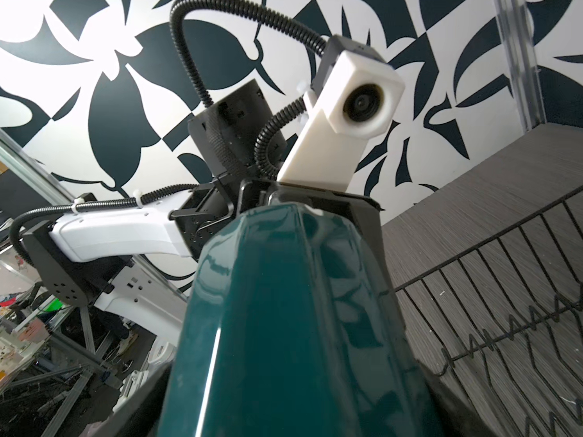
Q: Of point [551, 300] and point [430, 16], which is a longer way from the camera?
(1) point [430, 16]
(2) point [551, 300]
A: 1
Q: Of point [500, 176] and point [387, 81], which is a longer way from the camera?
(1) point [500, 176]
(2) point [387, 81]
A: 1
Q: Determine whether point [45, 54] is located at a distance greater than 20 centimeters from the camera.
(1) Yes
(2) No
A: 1
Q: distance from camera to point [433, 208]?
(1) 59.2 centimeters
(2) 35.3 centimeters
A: 1
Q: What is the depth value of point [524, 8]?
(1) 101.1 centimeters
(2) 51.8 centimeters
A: 2
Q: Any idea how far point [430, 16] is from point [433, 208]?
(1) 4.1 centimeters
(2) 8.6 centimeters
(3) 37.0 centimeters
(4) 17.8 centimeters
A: 3
